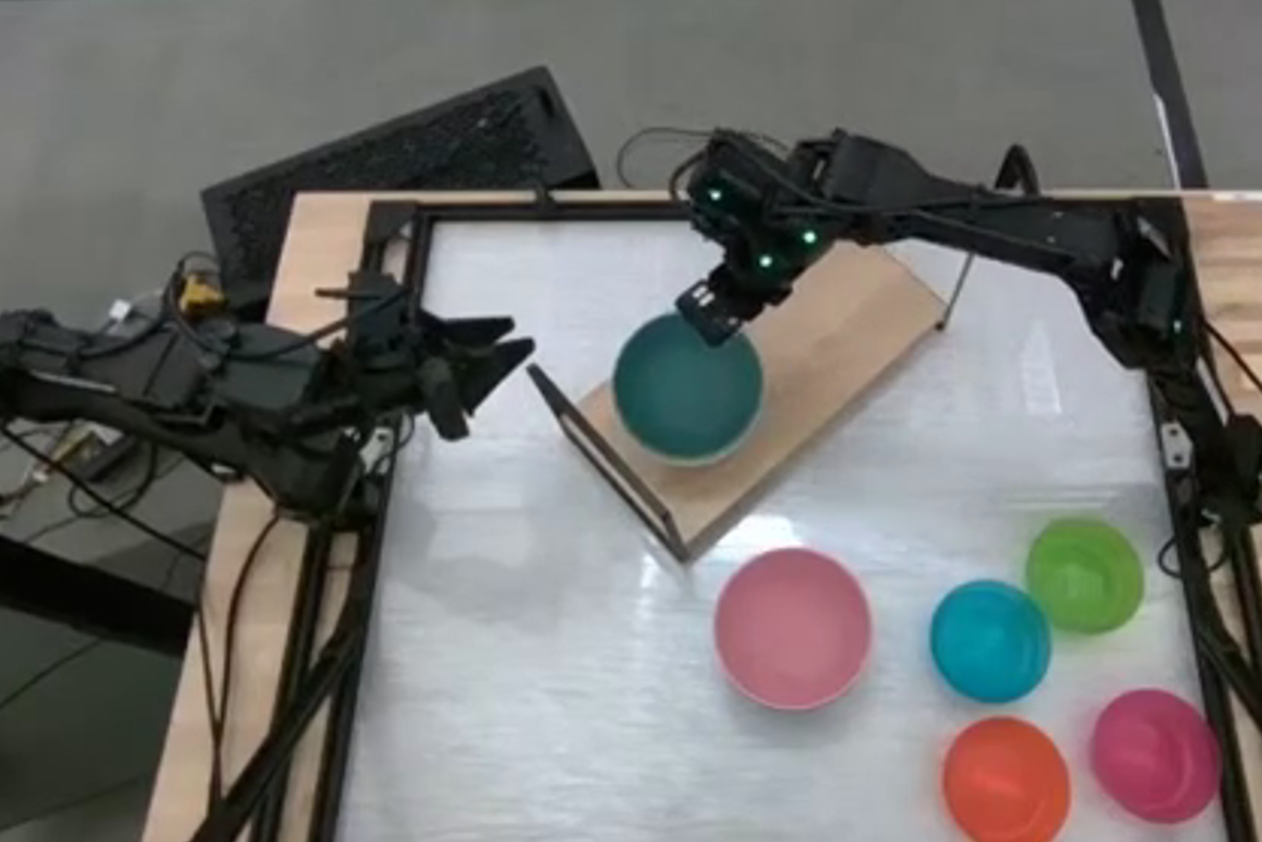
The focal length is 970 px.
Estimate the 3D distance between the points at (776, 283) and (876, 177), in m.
0.166
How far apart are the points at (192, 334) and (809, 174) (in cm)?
47.6
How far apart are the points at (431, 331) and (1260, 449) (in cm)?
76.4
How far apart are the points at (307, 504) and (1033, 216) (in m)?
0.691
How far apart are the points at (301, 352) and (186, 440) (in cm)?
31.7
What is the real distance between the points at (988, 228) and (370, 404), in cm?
48.3
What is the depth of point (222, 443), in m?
0.881
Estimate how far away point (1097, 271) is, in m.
0.708
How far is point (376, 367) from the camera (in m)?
0.727
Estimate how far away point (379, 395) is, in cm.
72.9
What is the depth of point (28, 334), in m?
0.741
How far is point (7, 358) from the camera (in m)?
0.733
